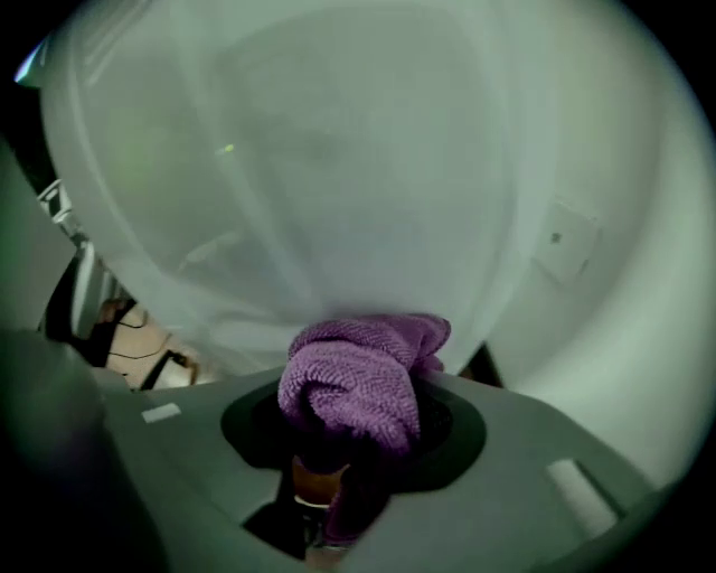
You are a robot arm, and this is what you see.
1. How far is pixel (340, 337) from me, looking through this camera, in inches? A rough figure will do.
3 inches
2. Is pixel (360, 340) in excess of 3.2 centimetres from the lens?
yes
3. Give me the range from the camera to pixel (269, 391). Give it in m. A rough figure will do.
0.07 metres
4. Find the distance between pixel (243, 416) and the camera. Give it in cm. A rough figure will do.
5 centimetres
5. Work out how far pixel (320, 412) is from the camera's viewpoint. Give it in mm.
61 millimetres
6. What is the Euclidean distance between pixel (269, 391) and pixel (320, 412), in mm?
26 millimetres
